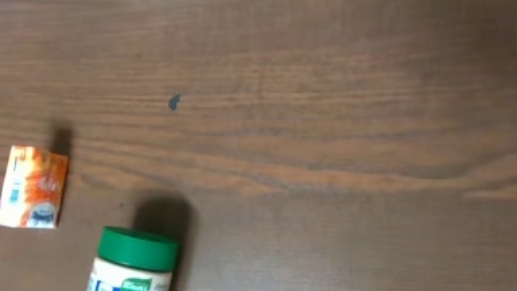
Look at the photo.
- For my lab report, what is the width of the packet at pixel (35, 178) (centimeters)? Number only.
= 5.2
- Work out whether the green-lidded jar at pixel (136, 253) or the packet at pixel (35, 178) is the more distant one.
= packet
